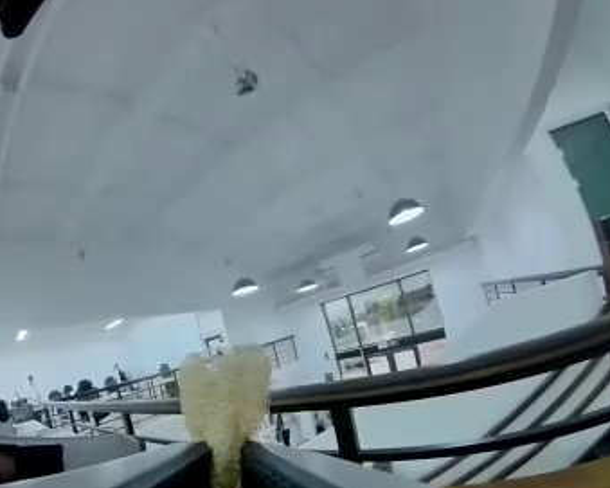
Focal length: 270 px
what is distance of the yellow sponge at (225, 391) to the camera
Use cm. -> 9.1 centimetres
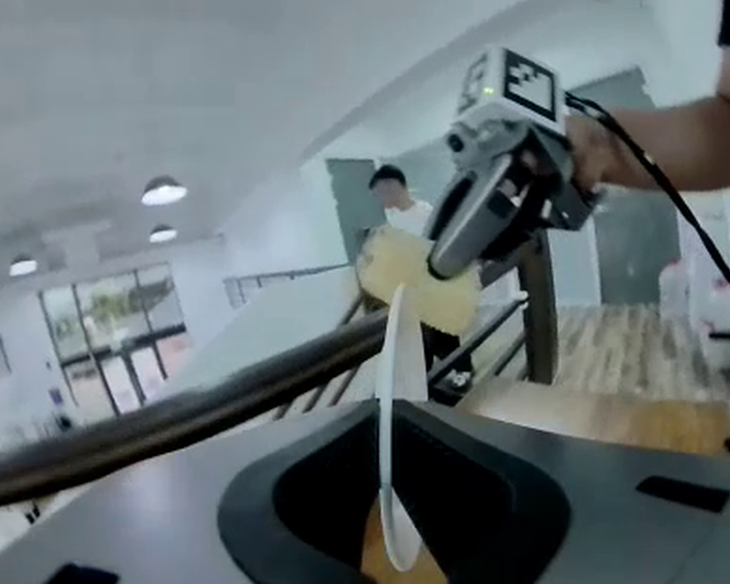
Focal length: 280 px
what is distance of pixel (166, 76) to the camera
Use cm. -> 227.9 centimetres
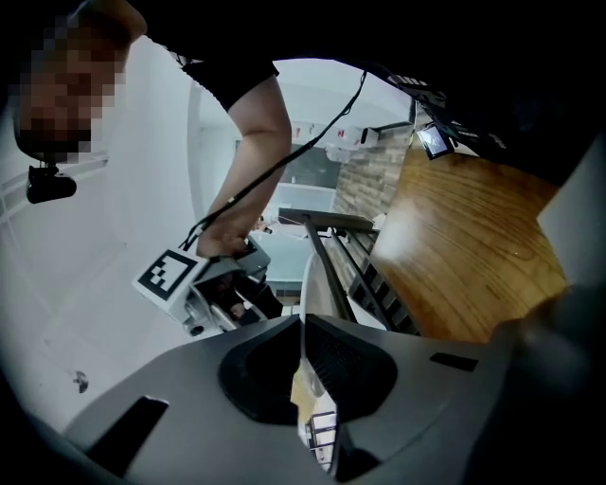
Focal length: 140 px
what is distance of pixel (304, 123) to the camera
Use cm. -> 208.3 centimetres
